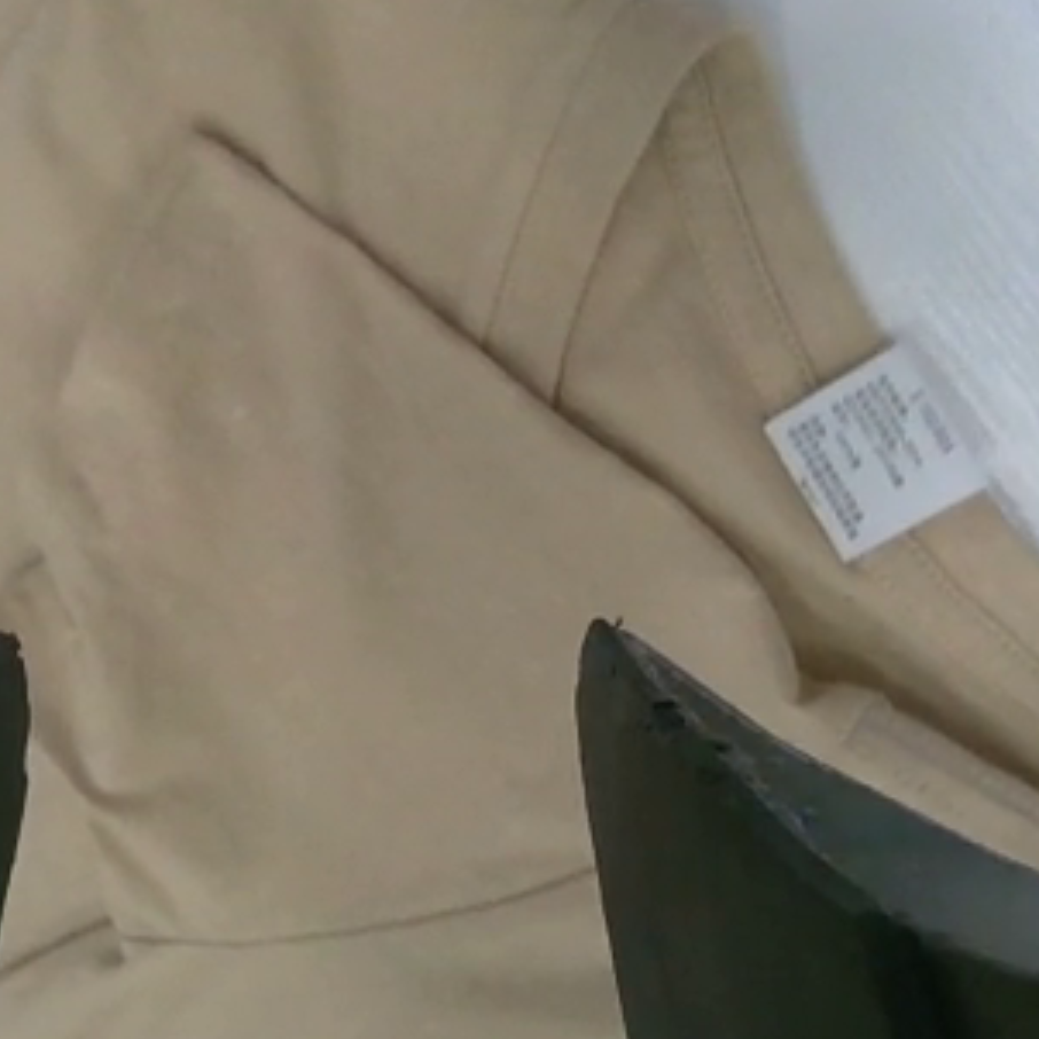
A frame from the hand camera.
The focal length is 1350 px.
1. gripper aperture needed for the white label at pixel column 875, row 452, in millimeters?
About 34mm.
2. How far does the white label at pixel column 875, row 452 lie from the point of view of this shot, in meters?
About 0.261m.
